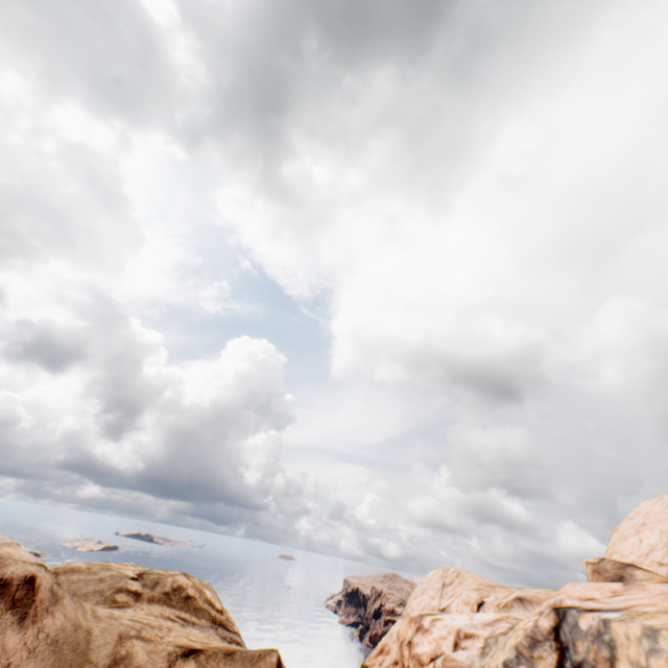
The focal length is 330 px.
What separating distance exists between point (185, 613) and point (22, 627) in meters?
4.24

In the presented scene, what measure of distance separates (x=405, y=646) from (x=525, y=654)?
14.3 meters

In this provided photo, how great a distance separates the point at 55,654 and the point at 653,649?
1978cm

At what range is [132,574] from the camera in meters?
9.59

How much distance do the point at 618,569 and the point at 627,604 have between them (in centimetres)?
2478

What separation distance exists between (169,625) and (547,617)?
781 inches

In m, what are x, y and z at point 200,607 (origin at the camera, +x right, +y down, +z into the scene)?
(-3.66, 7.54, 9.20)

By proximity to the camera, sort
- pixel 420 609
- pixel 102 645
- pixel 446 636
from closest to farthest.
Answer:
pixel 102 645 → pixel 446 636 → pixel 420 609

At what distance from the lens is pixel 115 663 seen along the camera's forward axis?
5.61 meters

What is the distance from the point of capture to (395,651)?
182 feet

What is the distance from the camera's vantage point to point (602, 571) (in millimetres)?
34125

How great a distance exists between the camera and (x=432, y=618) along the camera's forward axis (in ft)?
85.0

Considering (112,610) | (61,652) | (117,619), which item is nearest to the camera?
(61,652)

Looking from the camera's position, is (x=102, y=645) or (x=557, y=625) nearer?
(x=102, y=645)

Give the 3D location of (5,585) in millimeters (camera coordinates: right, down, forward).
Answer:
(-5793, 4430, 5895)

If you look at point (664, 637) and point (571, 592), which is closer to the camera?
point (664, 637)

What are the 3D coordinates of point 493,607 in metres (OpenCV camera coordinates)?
(20.13, 34.66, 42.25)

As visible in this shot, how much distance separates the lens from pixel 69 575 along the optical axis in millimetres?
9211

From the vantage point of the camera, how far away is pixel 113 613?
23.7ft

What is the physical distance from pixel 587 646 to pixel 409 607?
56.9 metres

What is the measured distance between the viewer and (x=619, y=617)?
14.9 m

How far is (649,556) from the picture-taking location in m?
33.3
